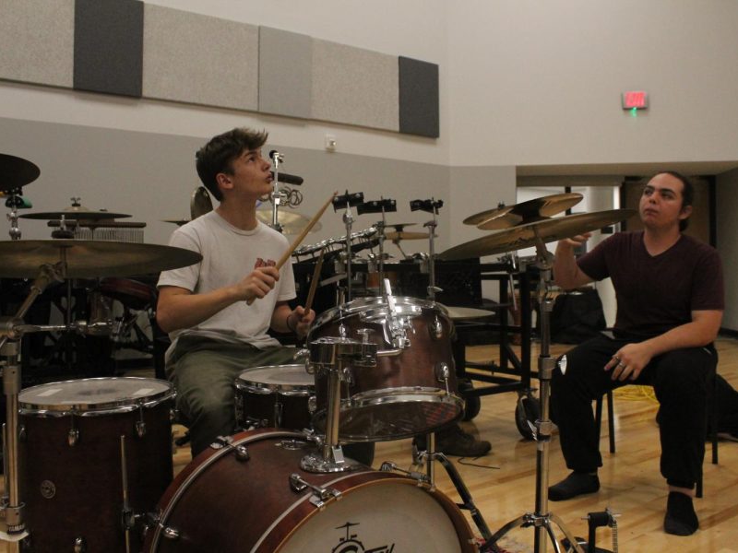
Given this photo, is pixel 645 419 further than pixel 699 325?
Yes

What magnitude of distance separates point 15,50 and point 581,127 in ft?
19.9

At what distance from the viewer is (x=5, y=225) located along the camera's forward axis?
5039mm

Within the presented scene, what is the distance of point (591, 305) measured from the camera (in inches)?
305

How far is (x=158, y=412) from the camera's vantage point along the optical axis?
1.79 m

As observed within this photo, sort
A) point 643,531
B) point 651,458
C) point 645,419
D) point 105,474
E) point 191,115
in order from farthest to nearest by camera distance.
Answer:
point 191,115, point 645,419, point 651,458, point 643,531, point 105,474

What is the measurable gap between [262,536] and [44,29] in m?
5.36

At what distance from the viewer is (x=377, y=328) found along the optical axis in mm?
1639

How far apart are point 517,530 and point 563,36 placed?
6.96 meters

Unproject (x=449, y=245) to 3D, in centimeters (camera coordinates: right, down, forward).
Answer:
(95, -36, 757)

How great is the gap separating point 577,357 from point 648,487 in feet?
2.17

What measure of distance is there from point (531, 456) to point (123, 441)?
2.17m

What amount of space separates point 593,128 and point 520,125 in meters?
0.89

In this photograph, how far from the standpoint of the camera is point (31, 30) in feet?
17.1

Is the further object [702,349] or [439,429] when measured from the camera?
[702,349]

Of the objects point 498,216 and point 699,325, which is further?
point 699,325

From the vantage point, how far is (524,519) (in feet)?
5.97

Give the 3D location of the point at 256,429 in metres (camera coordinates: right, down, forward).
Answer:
(-0.28, 0.39, 1.62)

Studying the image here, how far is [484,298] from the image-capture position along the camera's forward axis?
25.1ft

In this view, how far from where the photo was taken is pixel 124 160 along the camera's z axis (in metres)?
5.62

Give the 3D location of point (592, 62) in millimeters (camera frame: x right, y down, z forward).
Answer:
(2724, -2611, 7851)

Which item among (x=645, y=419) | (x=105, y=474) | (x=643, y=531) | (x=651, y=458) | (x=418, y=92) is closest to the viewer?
(x=105, y=474)

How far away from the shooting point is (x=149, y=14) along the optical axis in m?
5.77
